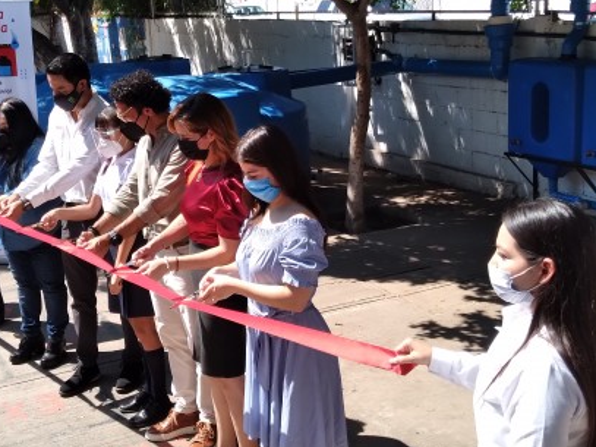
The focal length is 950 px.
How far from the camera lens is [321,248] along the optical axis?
359 cm

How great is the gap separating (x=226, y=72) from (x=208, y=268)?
20.7 ft

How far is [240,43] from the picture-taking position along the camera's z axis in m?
15.0

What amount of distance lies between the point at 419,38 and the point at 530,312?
8.96 meters

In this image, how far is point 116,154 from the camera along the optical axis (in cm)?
517

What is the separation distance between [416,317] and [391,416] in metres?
1.62

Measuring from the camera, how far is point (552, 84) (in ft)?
28.4

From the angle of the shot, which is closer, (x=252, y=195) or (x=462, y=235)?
(x=252, y=195)

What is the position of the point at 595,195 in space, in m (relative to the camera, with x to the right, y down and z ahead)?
(2.72, -0.26, 8.93)

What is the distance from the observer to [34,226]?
574 cm

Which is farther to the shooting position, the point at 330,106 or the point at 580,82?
the point at 330,106

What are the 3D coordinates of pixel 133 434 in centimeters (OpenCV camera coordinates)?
(-88, 113, 512)

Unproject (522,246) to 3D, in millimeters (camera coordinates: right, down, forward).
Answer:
(522, 54, 2265)

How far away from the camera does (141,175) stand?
475cm

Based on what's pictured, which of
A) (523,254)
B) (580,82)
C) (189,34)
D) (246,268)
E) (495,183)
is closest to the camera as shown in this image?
(523,254)

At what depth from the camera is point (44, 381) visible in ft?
19.3

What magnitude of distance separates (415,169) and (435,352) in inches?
341

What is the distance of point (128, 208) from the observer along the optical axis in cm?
491

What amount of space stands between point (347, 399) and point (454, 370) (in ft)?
9.49

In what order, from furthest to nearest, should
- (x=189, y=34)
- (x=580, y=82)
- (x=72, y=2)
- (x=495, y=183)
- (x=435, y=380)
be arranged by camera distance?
(x=189, y=34) > (x=72, y=2) > (x=495, y=183) > (x=580, y=82) > (x=435, y=380)

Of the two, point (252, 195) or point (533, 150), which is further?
point (533, 150)

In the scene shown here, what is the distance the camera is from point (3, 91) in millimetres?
7468

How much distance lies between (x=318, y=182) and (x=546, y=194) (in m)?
3.13
